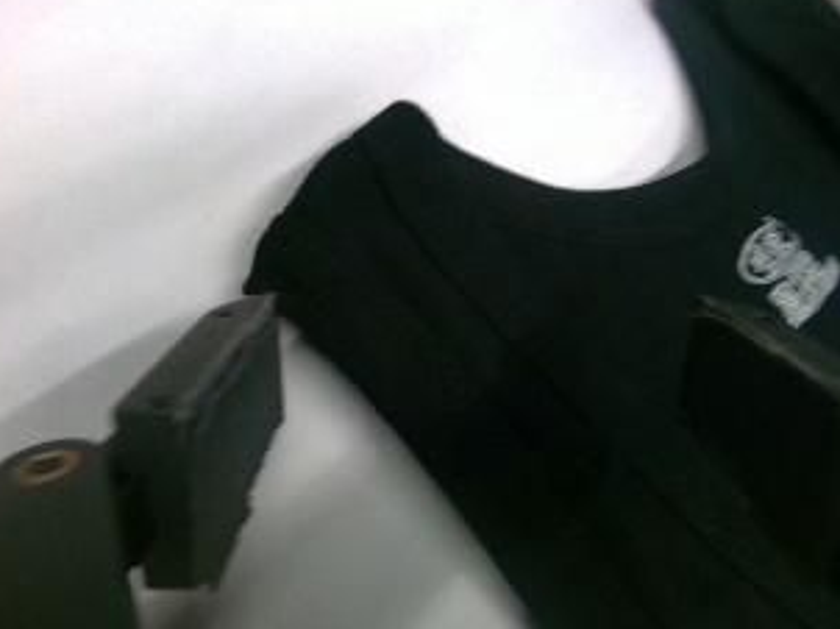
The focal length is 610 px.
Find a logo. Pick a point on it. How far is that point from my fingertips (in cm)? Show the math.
Where the fingertips would meet: pixel (482, 335), depth ≈ 11.4 cm
Logo: pixel (796, 271), depth ≈ 15.3 cm
Ahead = object depth - fingertip depth = 15.3 - 11.4 = 3.9 cm
Right of the fingertips ≈ 8.4 cm
Down from the fingertips ≈ -1.4 cm
Distance = sqrt(ahead^2 + right^2 + down^2) = sqrt(3.9^2 + 8.4^2 + (-1.4)^2) = 9.4 cm
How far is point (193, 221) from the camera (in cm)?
11.7
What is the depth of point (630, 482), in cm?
11.7
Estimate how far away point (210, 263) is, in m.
0.114
